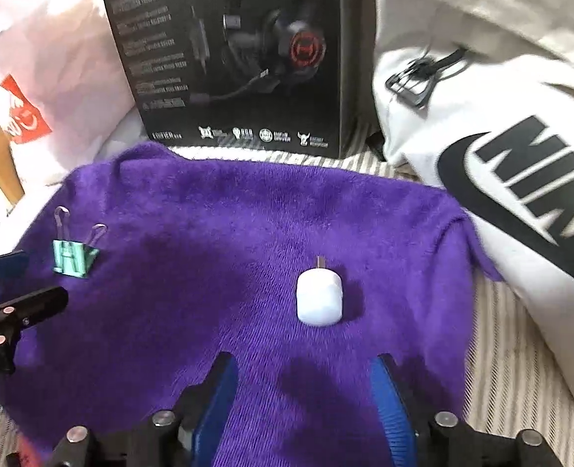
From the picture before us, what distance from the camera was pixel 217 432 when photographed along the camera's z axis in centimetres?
7.5

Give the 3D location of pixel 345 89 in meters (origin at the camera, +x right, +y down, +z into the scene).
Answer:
(0.042, -0.112, 0.213)

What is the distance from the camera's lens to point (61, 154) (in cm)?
26.2

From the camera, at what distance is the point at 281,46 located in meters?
0.195

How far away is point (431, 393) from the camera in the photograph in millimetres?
104

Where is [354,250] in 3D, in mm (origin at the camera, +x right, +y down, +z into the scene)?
(41, 10, 182)

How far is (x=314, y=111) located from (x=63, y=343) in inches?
9.97

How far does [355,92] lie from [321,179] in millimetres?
98

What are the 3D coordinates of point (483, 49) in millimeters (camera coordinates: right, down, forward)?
(113, -118, 132)

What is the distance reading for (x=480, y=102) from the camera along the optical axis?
131 millimetres

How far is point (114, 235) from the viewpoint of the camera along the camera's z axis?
0.220 metres

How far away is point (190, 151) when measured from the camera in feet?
0.961

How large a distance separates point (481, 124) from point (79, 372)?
27.4cm

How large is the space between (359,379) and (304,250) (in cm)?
8.4

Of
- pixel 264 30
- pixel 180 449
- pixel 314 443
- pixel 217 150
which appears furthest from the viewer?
pixel 217 150

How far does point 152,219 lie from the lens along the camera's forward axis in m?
0.224

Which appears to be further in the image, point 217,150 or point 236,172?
point 217,150

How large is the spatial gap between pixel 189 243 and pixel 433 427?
181 mm

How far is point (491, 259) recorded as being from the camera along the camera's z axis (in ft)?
0.496

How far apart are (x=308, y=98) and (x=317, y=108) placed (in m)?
0.010

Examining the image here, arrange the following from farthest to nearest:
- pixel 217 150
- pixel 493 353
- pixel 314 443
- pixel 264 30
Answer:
pixel 217 150, pixel 264 30, pixel 493 353, pixel 314 443

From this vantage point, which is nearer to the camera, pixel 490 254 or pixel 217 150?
pixel 490 254

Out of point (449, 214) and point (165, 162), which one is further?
point (165, 162)
